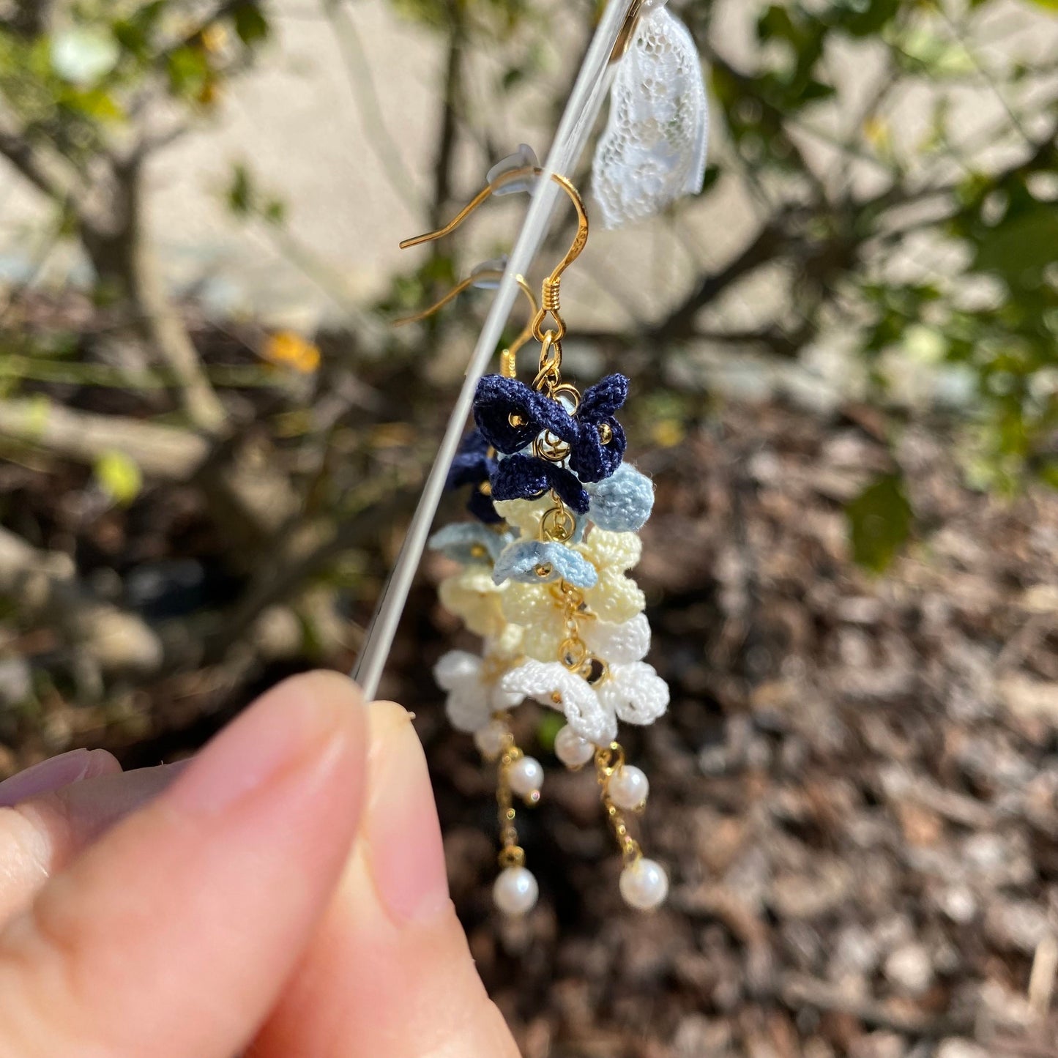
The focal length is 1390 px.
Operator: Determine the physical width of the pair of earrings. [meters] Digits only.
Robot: 0.017
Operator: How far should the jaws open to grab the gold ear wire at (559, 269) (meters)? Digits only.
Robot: 0.015
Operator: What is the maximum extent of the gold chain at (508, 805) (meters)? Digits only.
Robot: 0.013
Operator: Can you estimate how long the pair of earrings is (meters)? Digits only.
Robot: 0.063
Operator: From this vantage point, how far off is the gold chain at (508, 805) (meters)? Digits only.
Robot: 0.133
